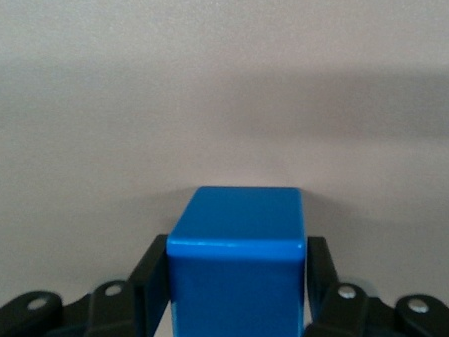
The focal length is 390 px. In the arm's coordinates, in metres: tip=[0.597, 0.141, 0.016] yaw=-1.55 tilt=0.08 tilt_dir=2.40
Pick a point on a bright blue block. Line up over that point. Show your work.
Bright blue block: at (236, 270)
Spot straight below the gripper: (243, 257)
Error right in the image ≈ 0.001 m
Error up in the image ≈ 0.010 m, after correcting for the viewing angle (in raw pixels, the point is below the landing spot)
Image right, in the arm's axes = (cos(yaw), sin(yaw)) = (cos(-1.55), sin(-1.55)) = (0.021, -1.000)
Image up, in the arm's axes = (-sin(yaw), cos(yaw)) = (1.000, 0.021)
Move = error right * image right + error up * image up = 0.001 * (0.021, -1.000) + 0.010 * (1.000, 0.021) = (0.010, -0.001) m
New position = tip + move = (0.597, 0.141) + (0.010, -0.001) = (0.607, 0.140) m
Length of the move = sqrt(0.010^2 + (-0.001)^2) = 0.010 m
Lined up to begin with (within 0.02 m)? 0.010 < 0.02, so yes
